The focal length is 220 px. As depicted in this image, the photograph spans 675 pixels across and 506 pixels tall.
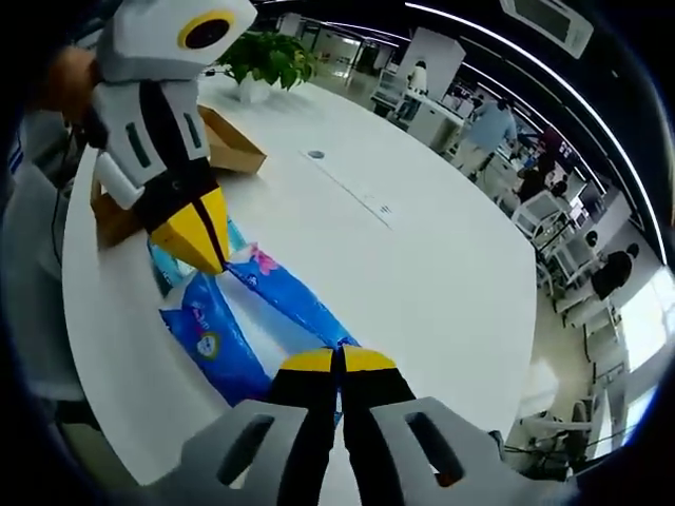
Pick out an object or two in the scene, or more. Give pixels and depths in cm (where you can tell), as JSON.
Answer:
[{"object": "blue pack", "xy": [215, 343], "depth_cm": 10.2}, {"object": "potted plant", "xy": [264, 58]}, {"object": "brown cardboard shoe box", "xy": [231, 148]}]

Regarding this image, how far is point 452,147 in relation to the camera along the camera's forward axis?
93.16 inches

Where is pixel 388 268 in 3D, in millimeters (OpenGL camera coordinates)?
(79, -30, -344)

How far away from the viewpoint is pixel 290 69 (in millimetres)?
535

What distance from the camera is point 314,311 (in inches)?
5.08

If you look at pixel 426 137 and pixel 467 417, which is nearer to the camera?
pixel 467 417

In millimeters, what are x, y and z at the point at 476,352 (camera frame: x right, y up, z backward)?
(229, -172, -291)

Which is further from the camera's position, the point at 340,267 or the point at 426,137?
the point at 426,137

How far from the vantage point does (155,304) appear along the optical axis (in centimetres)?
19.8

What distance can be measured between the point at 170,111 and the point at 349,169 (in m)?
0.44

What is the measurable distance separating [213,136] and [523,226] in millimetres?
2434

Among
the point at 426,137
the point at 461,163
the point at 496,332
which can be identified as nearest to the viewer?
the point at 496,332

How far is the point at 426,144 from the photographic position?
263.9 centimetres

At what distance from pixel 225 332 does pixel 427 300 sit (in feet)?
1.00

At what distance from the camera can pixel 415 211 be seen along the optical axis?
0.47 m

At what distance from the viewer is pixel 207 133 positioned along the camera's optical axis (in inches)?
15.39

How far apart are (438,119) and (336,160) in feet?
8.91

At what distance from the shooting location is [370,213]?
0.41m
